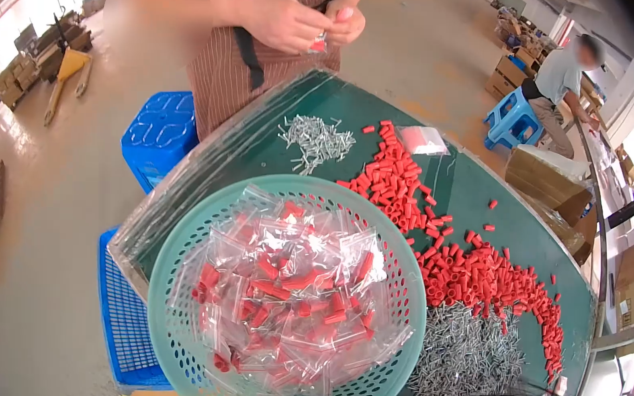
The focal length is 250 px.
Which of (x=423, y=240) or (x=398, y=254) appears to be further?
(x=423, y=240)

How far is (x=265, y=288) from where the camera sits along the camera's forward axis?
227 mm

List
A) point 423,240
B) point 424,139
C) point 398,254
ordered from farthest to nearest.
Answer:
1. point 424,139
2. point 423,240
3. point 398,254

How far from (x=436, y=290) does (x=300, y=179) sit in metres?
0.23

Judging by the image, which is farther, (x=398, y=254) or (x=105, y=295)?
(x=105, y=295)

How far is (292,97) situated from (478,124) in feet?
10.41

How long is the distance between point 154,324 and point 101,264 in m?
0.76

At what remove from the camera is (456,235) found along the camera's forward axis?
0.37 meters

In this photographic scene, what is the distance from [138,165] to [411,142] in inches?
31.37

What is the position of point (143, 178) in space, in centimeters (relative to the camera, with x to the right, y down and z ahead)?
(-60.5, -7.8, 70.8)

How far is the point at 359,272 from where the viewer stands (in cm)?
25.2

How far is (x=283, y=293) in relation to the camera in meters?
0.23

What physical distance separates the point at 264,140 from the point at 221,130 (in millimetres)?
86

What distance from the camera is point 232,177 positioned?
366mm

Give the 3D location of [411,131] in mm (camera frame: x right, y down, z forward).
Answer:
(188, -133, 452)

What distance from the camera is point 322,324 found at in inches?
8.79

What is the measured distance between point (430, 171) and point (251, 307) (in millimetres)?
381

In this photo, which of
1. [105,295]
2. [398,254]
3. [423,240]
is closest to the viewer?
[398,254]

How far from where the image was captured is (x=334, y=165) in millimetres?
401

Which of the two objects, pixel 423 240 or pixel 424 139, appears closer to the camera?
pixel 423 240

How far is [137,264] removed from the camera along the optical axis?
11.02 inches

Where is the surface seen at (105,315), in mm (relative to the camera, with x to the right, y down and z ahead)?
(-726, 393, 540)

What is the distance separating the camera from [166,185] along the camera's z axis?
1.127ft
